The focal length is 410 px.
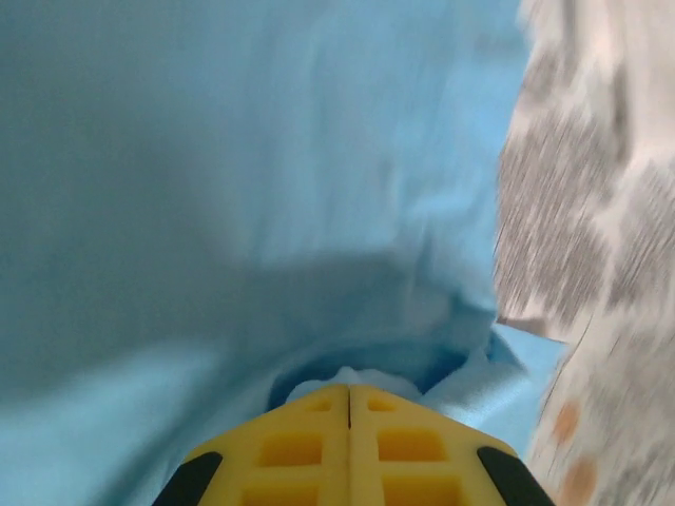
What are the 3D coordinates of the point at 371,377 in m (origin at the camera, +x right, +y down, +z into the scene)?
(0.011, 0.045, 0.150)

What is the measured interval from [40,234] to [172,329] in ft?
0.137

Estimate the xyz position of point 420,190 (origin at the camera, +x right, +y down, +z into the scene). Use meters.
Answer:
(0.030, -0.024, 0.158)

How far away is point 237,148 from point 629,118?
0.630 ft

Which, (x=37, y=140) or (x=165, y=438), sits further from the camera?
(x=165, y=438)

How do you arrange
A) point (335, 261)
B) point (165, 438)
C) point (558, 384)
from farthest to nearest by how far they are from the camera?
1. point (558, 384)
2. point (335, 261)
3. point (165, 438)

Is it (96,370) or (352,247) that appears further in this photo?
(352,247)

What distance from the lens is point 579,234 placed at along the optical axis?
208mm

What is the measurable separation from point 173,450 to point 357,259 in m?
0.084

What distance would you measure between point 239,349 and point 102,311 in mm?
41

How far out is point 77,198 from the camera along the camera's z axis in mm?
106

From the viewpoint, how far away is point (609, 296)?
22.3 centimetres

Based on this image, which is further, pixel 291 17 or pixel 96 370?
pixel 291 17

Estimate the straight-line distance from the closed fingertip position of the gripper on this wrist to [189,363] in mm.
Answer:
56

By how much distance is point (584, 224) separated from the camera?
21.0 centimetres

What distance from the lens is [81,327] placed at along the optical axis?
110mm

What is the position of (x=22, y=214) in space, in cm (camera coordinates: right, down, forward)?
(-7.9, -1.0, 10.1)

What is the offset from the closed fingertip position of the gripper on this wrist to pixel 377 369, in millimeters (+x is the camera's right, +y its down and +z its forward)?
(12, 9, 61)

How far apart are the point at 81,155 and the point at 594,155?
8.92 inches

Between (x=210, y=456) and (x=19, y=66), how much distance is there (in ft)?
0.338

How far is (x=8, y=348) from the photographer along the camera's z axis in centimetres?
10.2

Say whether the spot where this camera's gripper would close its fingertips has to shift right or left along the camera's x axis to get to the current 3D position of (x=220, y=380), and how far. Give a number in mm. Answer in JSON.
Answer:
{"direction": "left", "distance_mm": 40}

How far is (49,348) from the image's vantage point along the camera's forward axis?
10.6 centimetres

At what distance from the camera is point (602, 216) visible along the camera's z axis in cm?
21.7

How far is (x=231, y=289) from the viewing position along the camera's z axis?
128 millimetres

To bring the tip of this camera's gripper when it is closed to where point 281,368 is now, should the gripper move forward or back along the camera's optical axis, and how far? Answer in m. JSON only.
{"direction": "forward", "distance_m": 0.043}

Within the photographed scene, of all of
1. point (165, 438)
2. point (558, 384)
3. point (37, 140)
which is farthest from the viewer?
point (558, 384)
